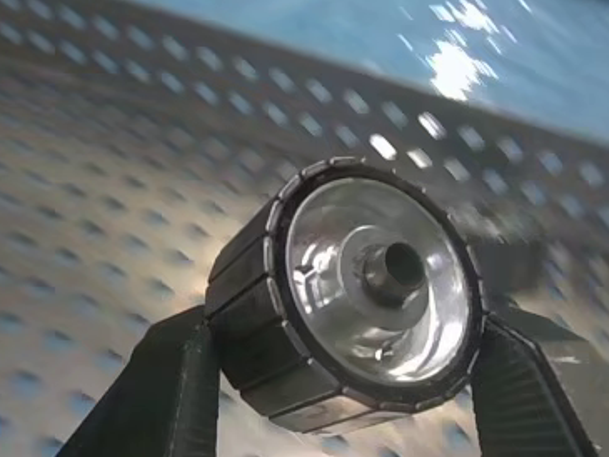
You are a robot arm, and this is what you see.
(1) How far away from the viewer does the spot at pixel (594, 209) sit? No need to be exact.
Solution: Maybe 10 in.
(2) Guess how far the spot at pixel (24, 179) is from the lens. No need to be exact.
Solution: It's 8 in away.
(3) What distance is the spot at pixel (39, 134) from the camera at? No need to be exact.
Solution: Somewhere near 9 in.
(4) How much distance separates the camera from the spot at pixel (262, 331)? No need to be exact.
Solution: Its depth is about 4 in.
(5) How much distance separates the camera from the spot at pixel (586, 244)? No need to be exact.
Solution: Roughly 9 in from the viewpoint.
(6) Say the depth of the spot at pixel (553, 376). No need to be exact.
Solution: Depth: 3 in.
